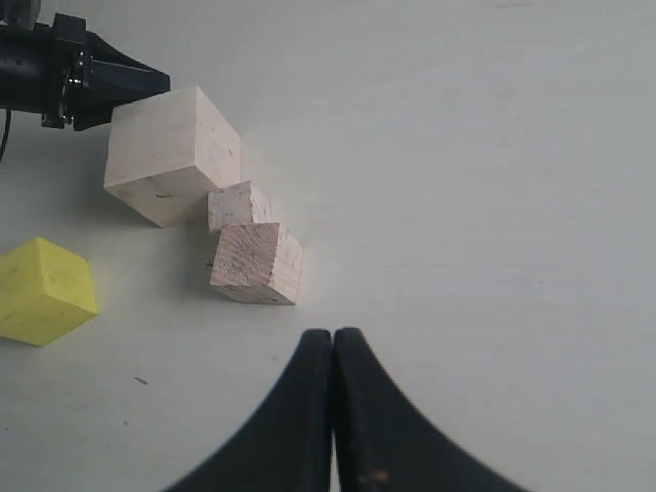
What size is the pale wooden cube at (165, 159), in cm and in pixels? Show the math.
Physical size ≈ 12.0 cm
Edge pixels: (105, 176), (238, 140)
Apparent size = √((238 − 105)² + (176 − 140)²) = 138 px
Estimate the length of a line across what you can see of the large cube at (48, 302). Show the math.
Physical size ≈ 9.0 cm
Edge pixels: (48, 242), (48, 342)
Apparent size = 342 − 242 = 100 px
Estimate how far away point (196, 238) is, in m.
0.45
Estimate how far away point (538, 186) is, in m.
0.37
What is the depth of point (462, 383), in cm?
33.4
